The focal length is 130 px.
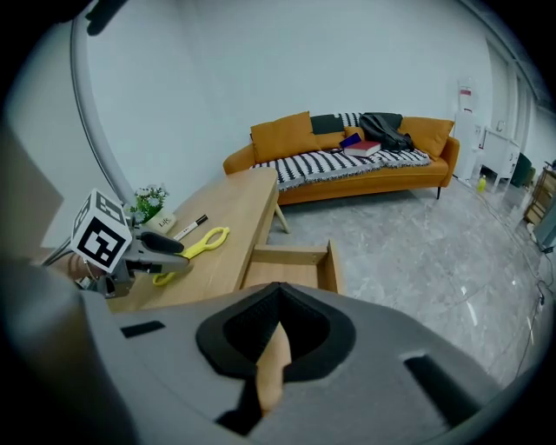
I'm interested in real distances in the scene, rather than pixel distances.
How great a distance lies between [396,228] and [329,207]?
1.632 feet

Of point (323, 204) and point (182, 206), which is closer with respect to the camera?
point (182, 206)

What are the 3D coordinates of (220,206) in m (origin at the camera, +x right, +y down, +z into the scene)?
(-0.205, -0.046, 0.437)

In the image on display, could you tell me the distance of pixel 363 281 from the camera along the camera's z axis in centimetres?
52.5

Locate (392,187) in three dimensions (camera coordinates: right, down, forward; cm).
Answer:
(72.9, -20.7, 68.1)

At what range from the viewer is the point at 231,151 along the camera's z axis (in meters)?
1.255

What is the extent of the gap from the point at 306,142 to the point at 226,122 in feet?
2.679

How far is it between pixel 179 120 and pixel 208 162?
0.402 m

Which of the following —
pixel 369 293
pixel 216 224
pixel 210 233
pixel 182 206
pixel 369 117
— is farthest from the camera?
pixel 369 117

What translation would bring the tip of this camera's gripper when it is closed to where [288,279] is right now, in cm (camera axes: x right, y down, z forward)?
(3.1, 9.3, 19.8)

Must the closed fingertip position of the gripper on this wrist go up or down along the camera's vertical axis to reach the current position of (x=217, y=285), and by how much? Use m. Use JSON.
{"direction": "down", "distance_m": 0.062}

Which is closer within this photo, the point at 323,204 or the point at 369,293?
the point at 369,293

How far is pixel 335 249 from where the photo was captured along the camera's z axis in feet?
0.867

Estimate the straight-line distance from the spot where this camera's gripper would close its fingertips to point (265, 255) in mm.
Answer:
217

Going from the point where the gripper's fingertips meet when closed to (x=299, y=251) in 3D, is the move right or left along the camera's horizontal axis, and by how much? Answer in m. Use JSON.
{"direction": "right", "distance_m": 0.053}

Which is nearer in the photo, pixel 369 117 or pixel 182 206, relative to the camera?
pixel 182 206

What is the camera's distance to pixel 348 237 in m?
0.736

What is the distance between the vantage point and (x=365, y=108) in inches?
33.93

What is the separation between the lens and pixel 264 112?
1005 millimetres

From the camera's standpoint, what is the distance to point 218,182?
0.677 m

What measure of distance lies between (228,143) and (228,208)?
45.10 inches

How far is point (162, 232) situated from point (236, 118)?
1.208 metres

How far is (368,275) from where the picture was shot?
538 millimetres

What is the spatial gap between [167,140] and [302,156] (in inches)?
35.89

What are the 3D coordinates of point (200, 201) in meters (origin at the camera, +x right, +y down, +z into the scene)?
(-0.350, -0.082, 0.534)

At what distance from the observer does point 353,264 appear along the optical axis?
1.981ft

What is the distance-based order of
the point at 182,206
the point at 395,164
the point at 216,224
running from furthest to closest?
1. the point at 395,164
2. the point at 182,206
3. the point at 216,224
